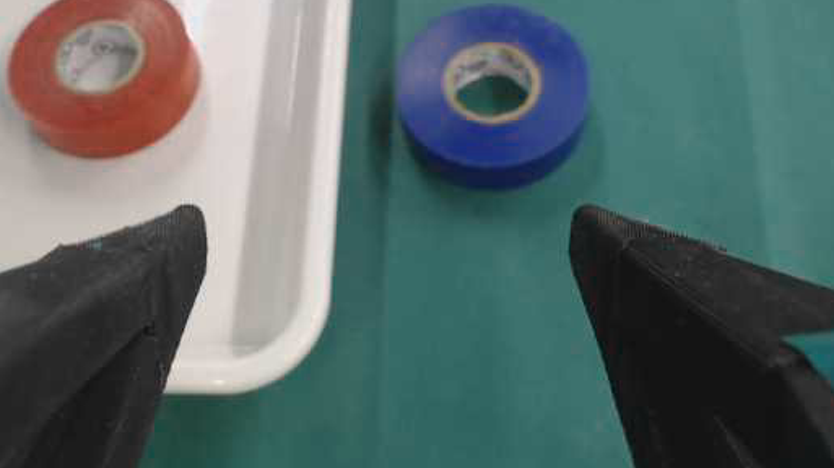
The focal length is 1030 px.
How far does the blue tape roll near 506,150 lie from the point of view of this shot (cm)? The camera is 38.4 cm from the blue tape roll near 506,150.
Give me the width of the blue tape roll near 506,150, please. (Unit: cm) Maybe 7.2 cm.
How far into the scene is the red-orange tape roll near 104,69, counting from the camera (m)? Estimated at 0.432 m.
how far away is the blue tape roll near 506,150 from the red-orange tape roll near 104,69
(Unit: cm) About 17.2 cm, straight-line.
